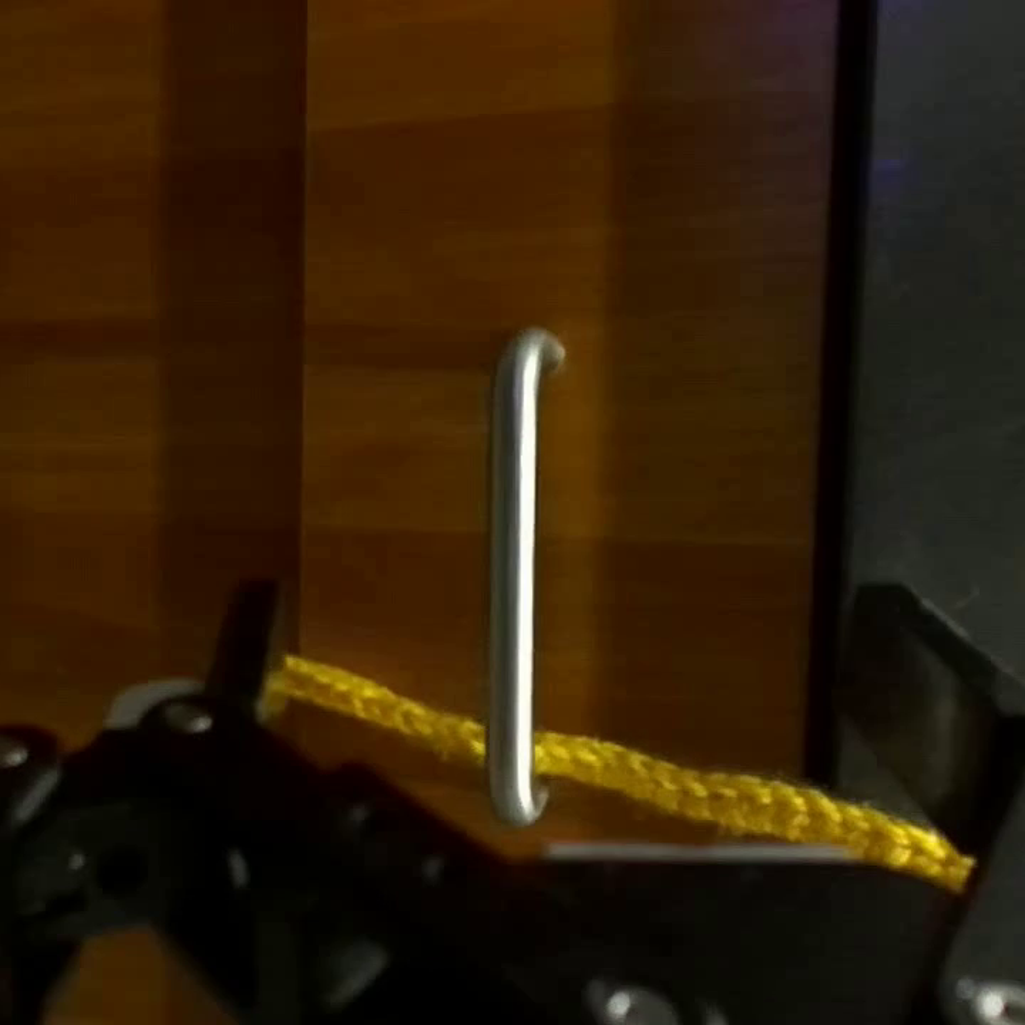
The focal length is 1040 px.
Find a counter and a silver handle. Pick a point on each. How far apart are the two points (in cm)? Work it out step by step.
Counter: pixel (981, 358), depth: about 19.2 cm
Silver handle: pixel (517, 570), depth: about 20.8 cm
Gap across the image: about 9.2 cm
Depth gap = 20.8 - 19.2 = 1.6 cm
Straight-line distance = sqrt(gap across the image^2 + depth gap^2) = sqrt(9.2^2 + 1.6^2) = 9.3 cm
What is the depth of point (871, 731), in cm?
15.3
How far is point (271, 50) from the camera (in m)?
0.246
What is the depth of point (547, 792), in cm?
22.2
